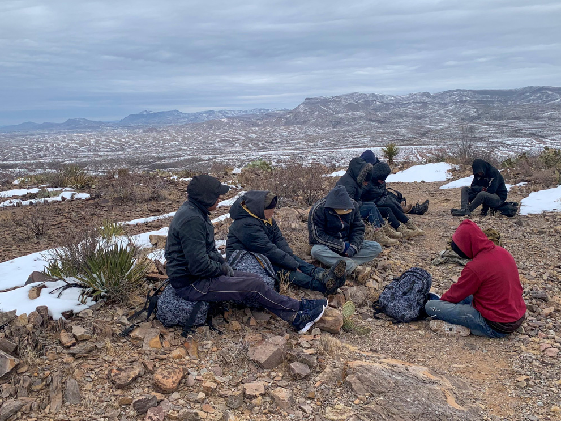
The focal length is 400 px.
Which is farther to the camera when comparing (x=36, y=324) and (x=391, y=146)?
(x=391, y=146)

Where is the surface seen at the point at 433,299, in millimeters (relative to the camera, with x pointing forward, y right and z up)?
(3979, 1505, -873)

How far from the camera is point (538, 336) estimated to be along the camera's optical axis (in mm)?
3530

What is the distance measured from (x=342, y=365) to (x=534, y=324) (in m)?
1.98

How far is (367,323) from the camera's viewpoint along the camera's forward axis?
3906 millimetres

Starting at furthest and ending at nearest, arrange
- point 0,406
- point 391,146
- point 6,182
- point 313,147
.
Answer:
1. point 313,147
2. point 391,146
3. point 6,182
4. point 0,406

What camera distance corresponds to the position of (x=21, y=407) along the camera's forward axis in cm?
245

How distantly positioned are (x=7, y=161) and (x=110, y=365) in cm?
6704

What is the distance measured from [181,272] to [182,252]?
166 millimetres

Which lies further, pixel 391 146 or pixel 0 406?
pixel 391 146

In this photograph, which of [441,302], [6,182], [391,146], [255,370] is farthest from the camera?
[391,146]

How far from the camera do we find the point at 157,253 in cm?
499

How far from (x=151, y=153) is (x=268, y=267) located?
66.0 m

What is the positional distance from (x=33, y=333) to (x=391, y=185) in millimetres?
11363

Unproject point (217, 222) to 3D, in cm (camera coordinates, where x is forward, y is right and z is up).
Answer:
(728, -116, -21)

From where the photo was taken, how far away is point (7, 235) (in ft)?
21.0

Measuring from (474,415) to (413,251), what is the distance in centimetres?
356

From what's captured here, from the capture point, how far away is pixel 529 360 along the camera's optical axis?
321 cm

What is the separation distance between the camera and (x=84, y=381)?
274 centimetres

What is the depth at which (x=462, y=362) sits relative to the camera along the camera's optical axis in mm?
3259

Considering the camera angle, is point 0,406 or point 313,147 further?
point 313,147

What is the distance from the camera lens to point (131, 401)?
2602mm

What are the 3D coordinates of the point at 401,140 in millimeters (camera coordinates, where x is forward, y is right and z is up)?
(59956, 18275, 10628)
